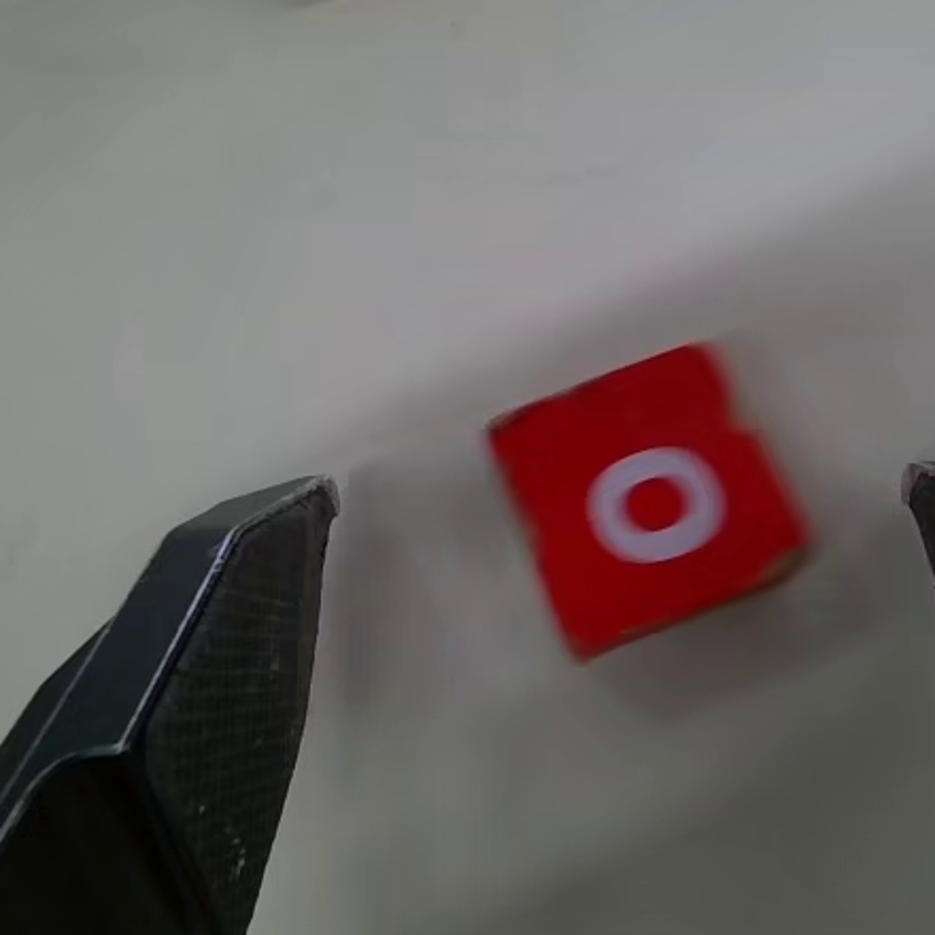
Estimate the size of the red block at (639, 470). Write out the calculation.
Physical size ≈ 3.1 cm
Endpoints: (600, 377), (698, 610)
Size in the image = √((698 − 600)² + (610 − 377)²) = 253 px
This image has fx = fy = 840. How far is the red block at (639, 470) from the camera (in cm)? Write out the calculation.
Distance = focal length × physical size / size in the image = 840 × 3.1 / 253 = 10.3 cm
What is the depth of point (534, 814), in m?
0.096
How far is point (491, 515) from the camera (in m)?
0.109
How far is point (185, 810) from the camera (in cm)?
6.2
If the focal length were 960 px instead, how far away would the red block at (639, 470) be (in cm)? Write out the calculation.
Distance = focal length × physical size / size in the image = 960 × 3.1 / 253 = 11.8 cm
